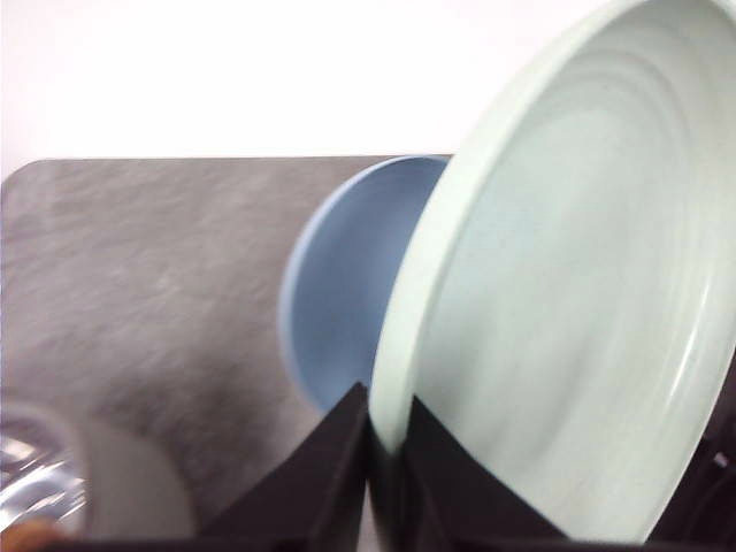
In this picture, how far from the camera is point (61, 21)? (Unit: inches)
approximately 23.0 inches
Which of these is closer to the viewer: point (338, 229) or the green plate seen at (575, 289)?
the green plate seen at (575, 289)
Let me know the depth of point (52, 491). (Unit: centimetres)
approximately 42.7 centimetres
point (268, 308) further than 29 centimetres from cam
yes
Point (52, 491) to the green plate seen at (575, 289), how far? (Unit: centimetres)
approximately 45.3 centimetres
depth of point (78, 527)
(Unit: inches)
approximately 12.3 inches
